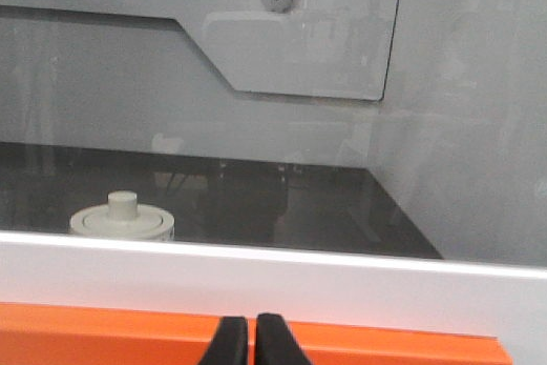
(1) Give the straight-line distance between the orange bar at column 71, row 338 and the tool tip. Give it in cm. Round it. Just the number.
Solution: 16
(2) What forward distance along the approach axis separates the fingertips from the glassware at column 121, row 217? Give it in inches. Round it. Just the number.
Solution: 11
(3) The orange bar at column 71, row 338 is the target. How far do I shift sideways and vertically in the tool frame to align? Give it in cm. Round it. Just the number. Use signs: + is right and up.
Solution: [-9, -7]
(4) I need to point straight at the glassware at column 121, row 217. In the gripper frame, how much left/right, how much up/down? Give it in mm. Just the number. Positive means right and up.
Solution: [-99, -66]
